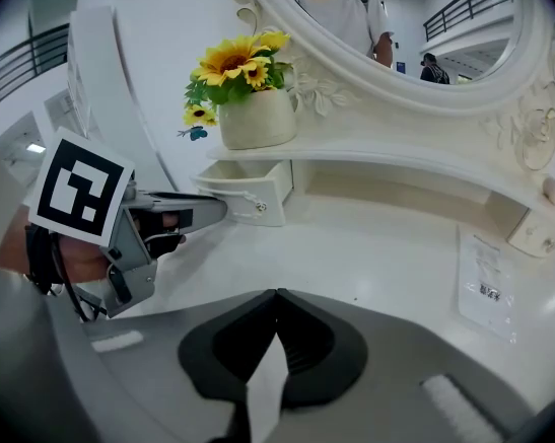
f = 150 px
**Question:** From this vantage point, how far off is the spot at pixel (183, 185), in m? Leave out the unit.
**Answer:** 0.892

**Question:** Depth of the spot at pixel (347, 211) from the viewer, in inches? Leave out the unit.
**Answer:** 8.6

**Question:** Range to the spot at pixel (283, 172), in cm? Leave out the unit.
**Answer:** 20.9

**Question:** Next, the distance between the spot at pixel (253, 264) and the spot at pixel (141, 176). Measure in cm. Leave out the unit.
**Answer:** 101.9

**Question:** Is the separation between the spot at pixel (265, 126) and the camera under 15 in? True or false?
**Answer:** True

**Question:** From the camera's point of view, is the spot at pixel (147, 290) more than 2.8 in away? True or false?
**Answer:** True

